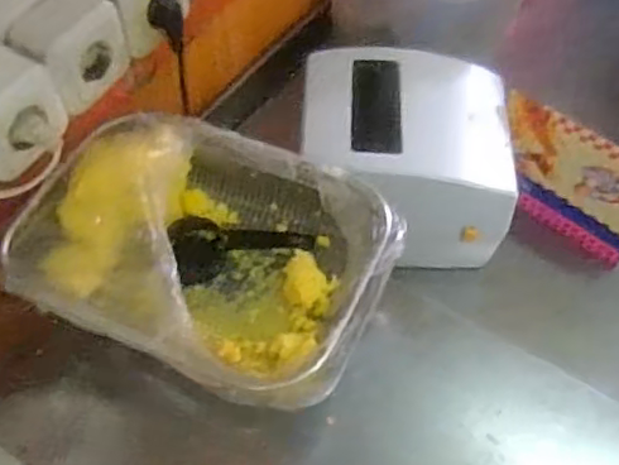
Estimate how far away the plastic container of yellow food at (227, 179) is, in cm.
63.9
